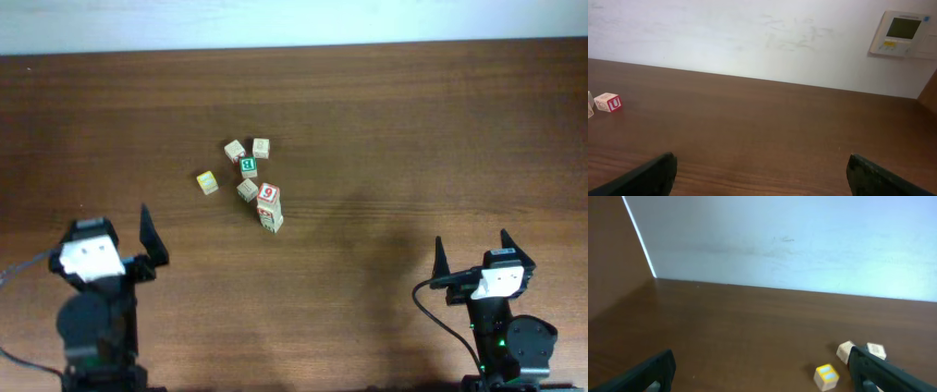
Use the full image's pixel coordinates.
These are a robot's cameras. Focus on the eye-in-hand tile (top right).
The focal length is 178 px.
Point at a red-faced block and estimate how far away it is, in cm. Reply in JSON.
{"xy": [609, 101], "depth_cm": 37.1}
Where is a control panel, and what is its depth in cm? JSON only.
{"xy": [901, 33], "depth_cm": 52.9}
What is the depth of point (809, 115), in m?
0.47
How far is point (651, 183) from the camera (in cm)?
7.4
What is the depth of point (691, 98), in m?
0.47
